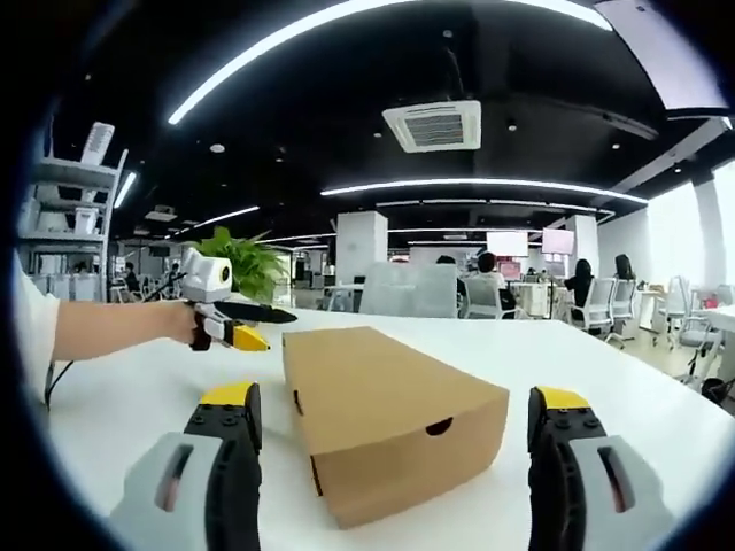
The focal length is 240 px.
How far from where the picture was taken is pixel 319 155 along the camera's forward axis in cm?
290.4

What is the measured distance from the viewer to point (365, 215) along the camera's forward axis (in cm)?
511.1

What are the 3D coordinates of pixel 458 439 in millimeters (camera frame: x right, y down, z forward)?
(58, 129, 159)

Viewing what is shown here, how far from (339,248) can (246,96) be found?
371.0cm

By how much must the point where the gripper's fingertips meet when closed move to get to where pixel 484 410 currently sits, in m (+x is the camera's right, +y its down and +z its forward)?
(0.070, 0.054, 0.041)

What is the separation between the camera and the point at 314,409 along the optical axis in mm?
161

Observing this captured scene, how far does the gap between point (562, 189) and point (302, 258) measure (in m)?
5.383

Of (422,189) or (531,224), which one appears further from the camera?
(531,224)

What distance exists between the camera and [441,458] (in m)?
0.153

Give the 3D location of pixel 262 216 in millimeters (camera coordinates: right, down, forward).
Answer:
(-2840, -1445, 4854)

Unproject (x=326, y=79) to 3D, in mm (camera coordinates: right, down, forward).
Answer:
(-564, -1868, 1624)

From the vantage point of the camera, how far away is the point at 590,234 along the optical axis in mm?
3664

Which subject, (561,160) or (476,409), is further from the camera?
(561,160)

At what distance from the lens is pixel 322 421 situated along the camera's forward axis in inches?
5.73

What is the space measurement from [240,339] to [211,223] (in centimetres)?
637.9

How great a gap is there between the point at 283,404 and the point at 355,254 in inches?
190.25

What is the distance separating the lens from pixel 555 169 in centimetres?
255.5

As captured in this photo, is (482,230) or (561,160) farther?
(482,230)

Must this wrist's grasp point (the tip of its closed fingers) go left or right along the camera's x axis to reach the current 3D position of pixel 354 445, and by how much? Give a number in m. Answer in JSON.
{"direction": "left", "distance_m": 0.031}

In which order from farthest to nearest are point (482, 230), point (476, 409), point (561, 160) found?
1. point (482, 230)
2. point (561, 160)
3. point (476, 409)

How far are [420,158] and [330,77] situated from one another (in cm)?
169.1

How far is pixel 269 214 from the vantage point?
188.10 inches

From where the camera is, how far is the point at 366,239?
16.612 feet

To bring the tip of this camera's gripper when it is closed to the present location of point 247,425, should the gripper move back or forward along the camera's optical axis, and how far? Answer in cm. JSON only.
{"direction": "back", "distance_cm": 6.3}

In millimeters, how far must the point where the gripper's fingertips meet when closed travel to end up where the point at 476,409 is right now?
86

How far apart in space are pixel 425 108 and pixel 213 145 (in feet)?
9.268

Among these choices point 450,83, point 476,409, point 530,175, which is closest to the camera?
point 476,409
